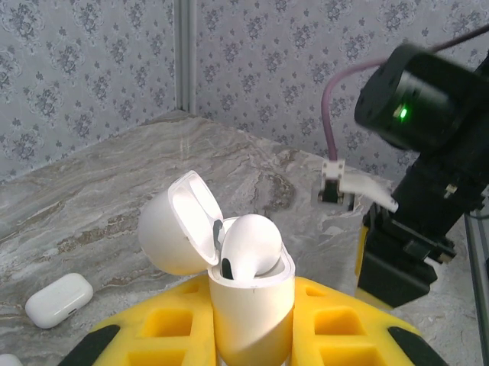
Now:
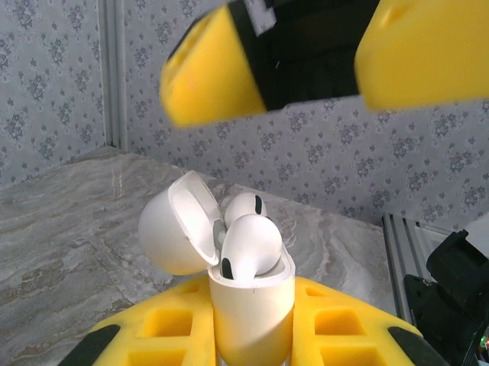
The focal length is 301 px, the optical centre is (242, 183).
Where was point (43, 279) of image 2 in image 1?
[124, 224]
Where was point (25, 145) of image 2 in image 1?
[108, 106]
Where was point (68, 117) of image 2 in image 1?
[144, 80]
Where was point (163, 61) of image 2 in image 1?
[233, 23]
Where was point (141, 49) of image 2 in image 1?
[212, 12]
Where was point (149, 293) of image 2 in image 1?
hidden
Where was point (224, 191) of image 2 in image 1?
[289, 156]
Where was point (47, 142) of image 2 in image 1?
[126, 104]
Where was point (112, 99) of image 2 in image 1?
[183, 63]
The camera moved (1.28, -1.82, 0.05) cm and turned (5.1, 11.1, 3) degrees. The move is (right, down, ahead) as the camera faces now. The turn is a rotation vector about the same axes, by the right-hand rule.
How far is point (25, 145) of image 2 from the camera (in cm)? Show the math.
In image 1: (108, 106)
Lens distortion: small
Corrected for the turn = (108, 106) rotated by (-5.1, -11.1, -3) degrees = (30, 136)
Shift in y = 136 − 145 = -9 px, too small to triangulate
Depth by eye ≈ 60.1 cm
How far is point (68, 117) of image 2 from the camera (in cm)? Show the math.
In image 1: (144, 80)
Lens distortion: small
Corrected for the turn = (144, 80) rotated by (-5.1, -11.1, -3) degrees = (73, 109)
Shift in y = 109 − 117 = -8 px, too small to triangulate
Depth by eye ≈ 68.7 cm
